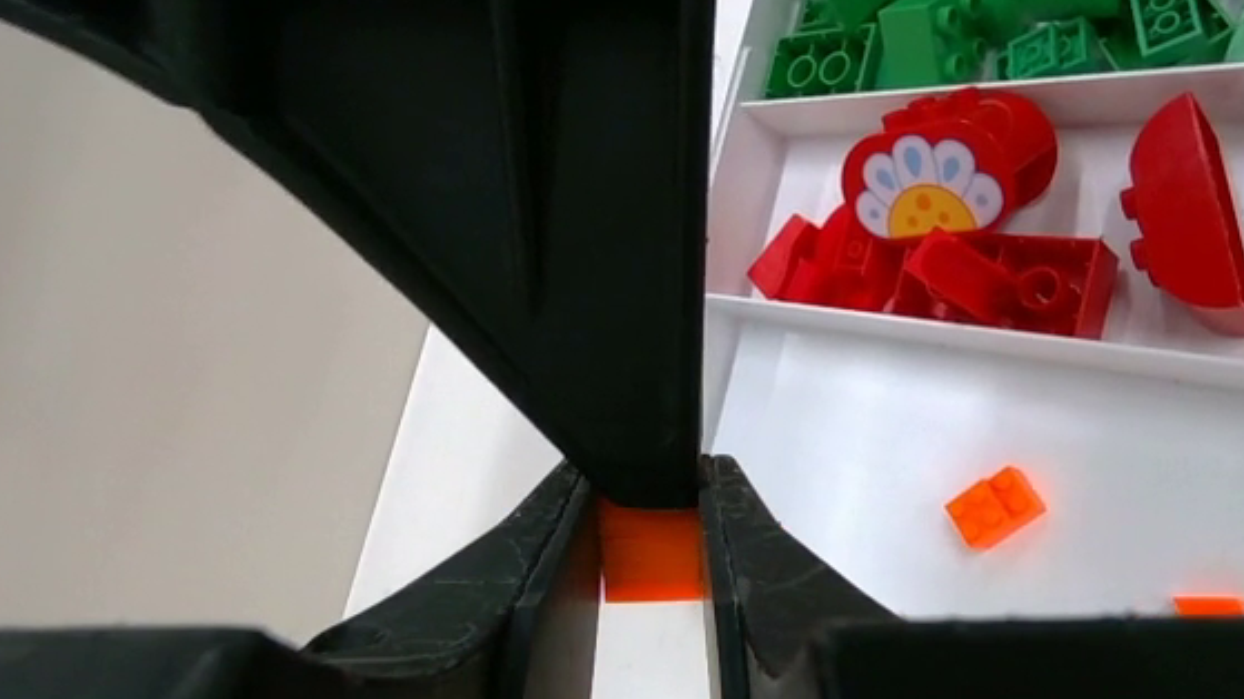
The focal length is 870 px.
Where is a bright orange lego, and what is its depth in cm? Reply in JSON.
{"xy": [1000, 504], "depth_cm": 27.0}
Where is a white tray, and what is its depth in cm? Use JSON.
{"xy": [1198, 459], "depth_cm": 24.5}
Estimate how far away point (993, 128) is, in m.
0.267
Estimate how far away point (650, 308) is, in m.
0.113
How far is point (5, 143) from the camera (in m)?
0.401
